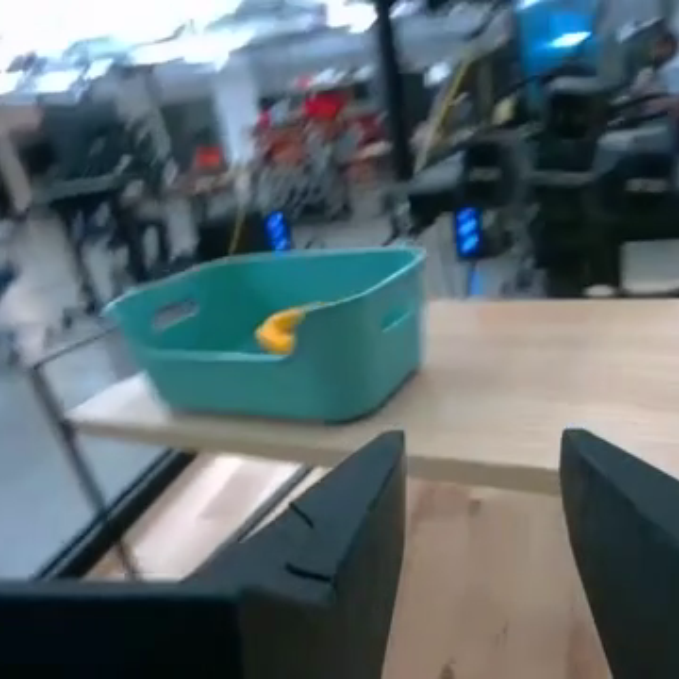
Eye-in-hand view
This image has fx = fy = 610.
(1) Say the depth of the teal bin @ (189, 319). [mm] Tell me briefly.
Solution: I'd estimate 363 mm.
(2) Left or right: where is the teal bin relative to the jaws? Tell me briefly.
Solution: That's left.
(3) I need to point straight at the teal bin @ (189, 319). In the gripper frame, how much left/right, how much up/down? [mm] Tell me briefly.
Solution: You'd move 155 mm left and 54 mm down.
